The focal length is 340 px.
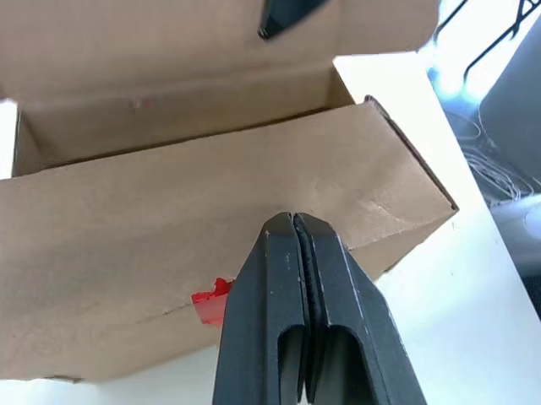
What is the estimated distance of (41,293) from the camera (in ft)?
0.314

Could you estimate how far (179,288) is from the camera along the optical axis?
9.3cm

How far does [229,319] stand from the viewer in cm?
6.2

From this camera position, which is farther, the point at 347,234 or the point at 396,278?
the point at 396,278

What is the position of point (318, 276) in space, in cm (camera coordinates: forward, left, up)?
(6.5, -0.9, -1.4)

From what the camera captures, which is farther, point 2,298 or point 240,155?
point 240,155

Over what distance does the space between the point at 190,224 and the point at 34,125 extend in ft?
0.448

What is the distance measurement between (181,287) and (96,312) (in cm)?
2.3

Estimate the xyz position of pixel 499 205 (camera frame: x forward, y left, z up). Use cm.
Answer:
(23.0, -16.0, -0.1)

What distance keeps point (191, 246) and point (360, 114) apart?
0.089 meters

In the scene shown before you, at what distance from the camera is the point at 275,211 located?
10.9 centimetres

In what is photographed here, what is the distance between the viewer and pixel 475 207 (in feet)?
0.722

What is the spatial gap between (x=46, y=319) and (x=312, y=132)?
0.106 meters

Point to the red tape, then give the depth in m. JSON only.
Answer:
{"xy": [210, 300], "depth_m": 0.096}

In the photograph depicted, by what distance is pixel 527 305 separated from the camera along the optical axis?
17.7cm

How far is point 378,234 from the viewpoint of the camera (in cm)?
10.9

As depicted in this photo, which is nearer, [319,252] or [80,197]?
[319,252]

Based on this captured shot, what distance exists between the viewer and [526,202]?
0.753 feet
